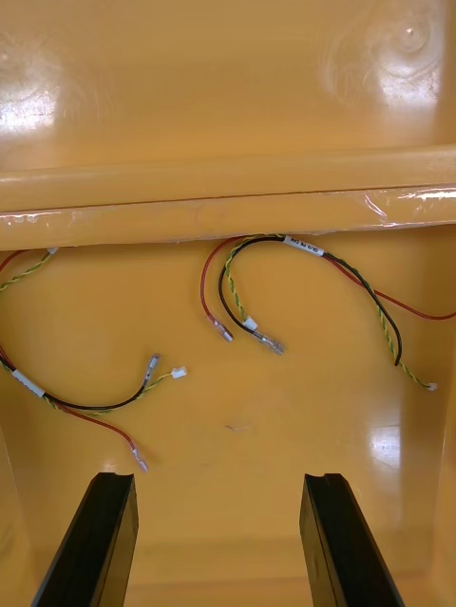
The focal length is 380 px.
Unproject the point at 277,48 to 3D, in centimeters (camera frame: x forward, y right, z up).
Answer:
(19.1, 3.0, 13.1)

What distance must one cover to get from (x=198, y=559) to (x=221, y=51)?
0.337 m

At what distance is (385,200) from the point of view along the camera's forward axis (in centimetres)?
15.0

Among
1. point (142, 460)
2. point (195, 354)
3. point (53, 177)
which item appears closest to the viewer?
point (53, 177)

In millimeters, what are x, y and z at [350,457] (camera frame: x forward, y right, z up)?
(258, 90, -107)

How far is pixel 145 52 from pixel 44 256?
0.408 ft

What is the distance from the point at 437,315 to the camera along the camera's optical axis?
231 millimetres

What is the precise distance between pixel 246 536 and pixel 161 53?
318mm

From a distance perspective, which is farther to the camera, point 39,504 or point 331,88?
point 39,504

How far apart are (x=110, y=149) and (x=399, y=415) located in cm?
24.5

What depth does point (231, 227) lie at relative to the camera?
15.2cm

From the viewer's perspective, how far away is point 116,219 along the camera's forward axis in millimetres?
151

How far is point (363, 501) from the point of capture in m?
0.269

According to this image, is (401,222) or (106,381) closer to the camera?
(401,222)

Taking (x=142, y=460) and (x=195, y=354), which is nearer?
(x=195, y=354)

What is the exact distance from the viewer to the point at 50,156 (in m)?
0.204

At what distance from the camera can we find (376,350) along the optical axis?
237 mm

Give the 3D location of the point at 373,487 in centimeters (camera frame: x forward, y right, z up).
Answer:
(26.6, 11.0, -13.2)

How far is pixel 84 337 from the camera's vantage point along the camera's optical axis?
23.3 centimetres

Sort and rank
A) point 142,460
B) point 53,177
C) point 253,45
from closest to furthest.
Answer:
1. point 53,177
2. point 253,45
3. point 142,460

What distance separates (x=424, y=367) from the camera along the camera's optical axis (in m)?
0.240

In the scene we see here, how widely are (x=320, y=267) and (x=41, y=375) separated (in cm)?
18.8

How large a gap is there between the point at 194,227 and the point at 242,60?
0.347 ft
